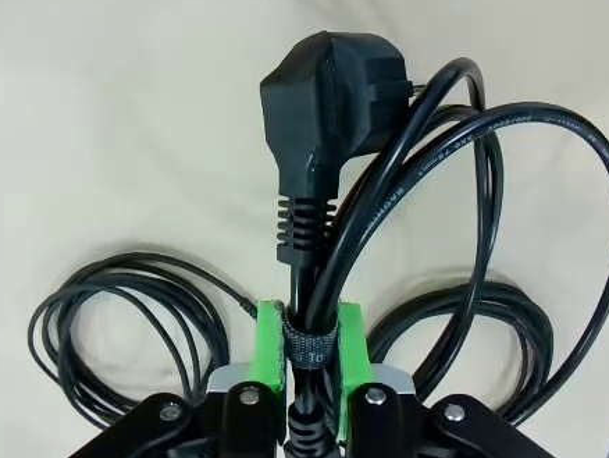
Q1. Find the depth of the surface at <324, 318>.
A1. About 14.0 centimeters from the camera.

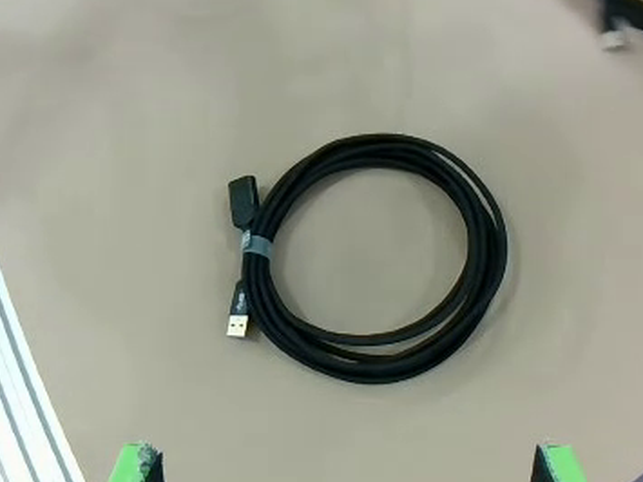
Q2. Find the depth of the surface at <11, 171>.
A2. About 44.8 centimeters from the camera.

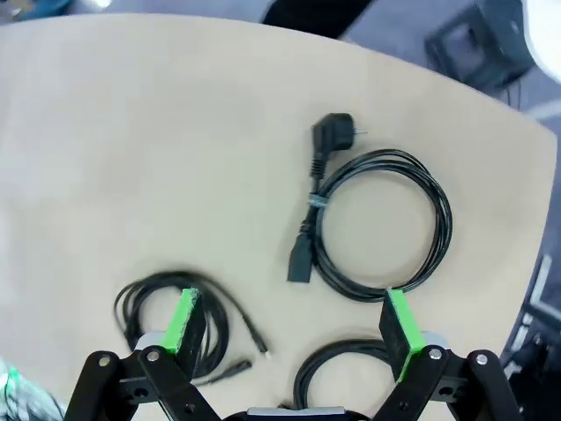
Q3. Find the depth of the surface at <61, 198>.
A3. About 35.1 centimeters from the camera.

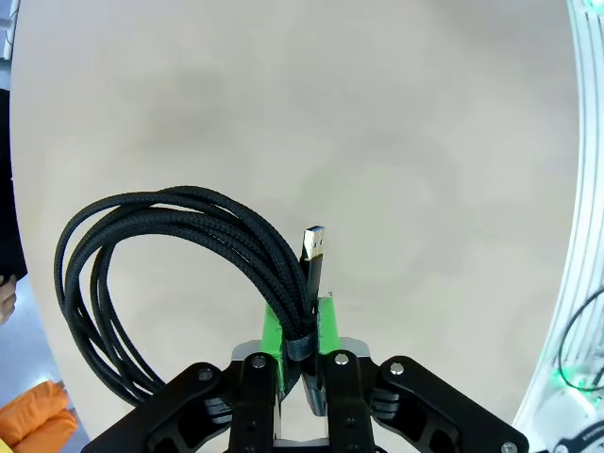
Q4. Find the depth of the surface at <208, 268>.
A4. About 29.6 centimeters from the camera.

